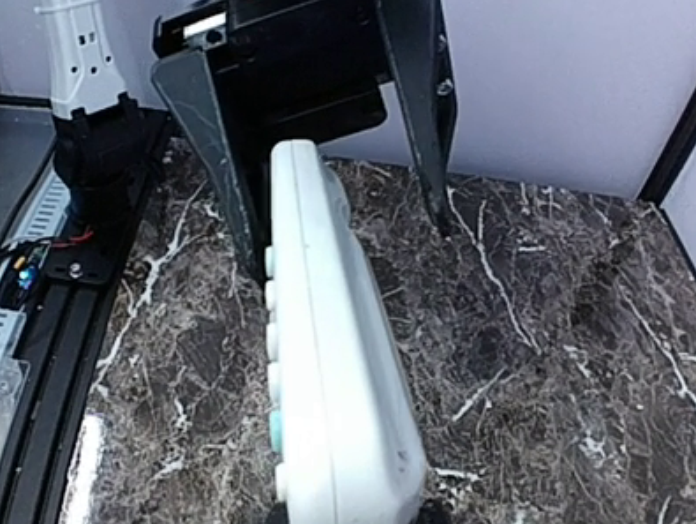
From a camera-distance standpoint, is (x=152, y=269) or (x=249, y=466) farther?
(x=152, y=269)

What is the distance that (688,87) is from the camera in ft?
2.487

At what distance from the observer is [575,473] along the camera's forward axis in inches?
19.87

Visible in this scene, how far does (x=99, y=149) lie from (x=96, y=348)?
0.588 ft

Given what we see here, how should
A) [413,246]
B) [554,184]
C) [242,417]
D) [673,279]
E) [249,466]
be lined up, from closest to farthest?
[249,466]
[242,417]
[413,246]
[673,279]
[554,184]

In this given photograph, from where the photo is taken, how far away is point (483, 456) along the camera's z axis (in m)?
0.505

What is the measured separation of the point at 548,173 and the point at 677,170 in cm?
20.9

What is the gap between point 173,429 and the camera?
0.473 metres

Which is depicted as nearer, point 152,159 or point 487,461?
point 487,461

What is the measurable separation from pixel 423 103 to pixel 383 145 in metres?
0.615

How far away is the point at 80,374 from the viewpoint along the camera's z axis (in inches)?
19.31

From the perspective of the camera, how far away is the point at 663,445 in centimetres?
53.6

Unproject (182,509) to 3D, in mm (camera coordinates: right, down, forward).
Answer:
(-127, 191, 427)

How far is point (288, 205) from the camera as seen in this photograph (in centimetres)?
13.0

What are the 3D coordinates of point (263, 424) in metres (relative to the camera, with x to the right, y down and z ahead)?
(-0.071, 0.137, 0.494)

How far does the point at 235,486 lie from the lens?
0.450 m

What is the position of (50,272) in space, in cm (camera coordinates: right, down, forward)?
(-29.2, 1.4, 54.4)

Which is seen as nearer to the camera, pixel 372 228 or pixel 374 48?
pixel 374 48

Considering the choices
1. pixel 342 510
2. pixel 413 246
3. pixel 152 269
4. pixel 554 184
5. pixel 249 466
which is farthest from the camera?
pixel 554 184

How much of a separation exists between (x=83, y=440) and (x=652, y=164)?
857 millimetres

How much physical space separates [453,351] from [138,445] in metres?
0.306

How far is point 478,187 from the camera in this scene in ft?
2.540

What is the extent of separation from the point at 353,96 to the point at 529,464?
0.407 meters
